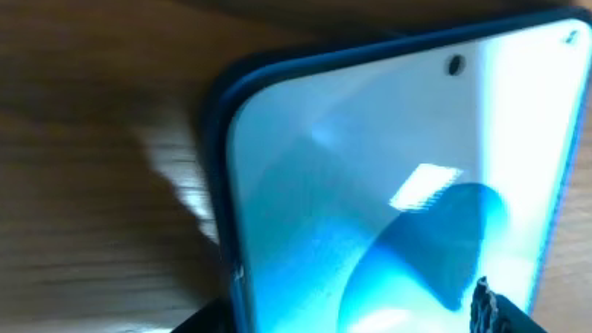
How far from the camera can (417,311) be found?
94 mm

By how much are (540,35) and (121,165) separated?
70mm

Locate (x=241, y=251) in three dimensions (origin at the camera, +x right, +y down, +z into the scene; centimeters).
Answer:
(-0.8, 1.3, 7.7)

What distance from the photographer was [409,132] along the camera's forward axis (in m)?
0.07

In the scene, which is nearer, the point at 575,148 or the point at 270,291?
the point at 270,291

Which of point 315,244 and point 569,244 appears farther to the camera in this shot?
point 569,244

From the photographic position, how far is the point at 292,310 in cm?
8.5

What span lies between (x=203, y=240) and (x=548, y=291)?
0.10 metres

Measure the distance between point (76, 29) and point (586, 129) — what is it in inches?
4.06

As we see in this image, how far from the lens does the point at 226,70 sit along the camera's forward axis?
7.3 centimetres

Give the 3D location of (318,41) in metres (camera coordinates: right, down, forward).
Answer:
(0.004, -0.020, 0.074)

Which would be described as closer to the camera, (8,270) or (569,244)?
(8,270)

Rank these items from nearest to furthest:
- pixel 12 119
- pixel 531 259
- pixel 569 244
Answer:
1. pixel 12 119
2. pixel 531 259
3. pixel 569 244

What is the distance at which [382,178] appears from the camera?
0.08 metres

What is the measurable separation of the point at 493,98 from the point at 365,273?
38mm

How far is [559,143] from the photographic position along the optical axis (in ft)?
0.28

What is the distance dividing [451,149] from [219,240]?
0.04 meters

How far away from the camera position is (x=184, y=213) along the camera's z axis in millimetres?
83

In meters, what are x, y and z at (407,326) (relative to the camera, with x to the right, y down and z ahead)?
(0.023, 0.032, 0.095)

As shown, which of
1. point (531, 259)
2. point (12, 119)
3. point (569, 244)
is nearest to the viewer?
point (12, 119)

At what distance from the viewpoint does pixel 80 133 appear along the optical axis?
0.235 feet

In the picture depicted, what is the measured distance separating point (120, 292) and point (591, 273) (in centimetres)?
12.6

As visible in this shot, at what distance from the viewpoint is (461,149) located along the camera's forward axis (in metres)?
0.08
